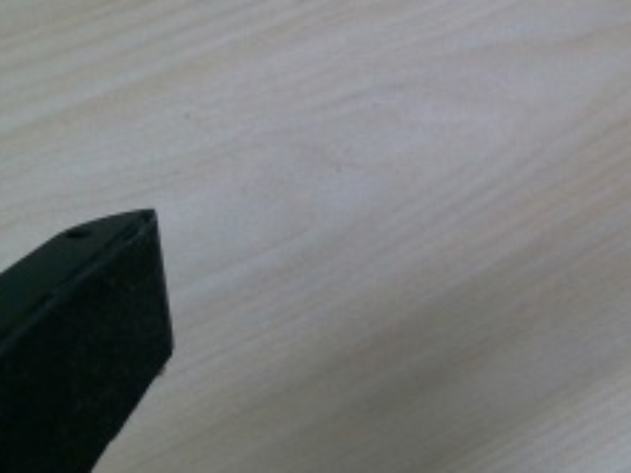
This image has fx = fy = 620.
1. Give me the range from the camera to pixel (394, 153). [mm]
Roughly 172 millimetres from the viewpoint.
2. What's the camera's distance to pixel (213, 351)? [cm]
That's 16.4 centimetres.
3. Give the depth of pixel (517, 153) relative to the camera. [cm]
Somewhere near 16.8 centimetres.
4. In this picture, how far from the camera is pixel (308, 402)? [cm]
The camera is 15.8 centimetres from pixel (308, 402).
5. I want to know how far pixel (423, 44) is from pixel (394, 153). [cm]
Looks like 3.5 centimetres.
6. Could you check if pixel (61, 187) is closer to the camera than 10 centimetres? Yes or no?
No
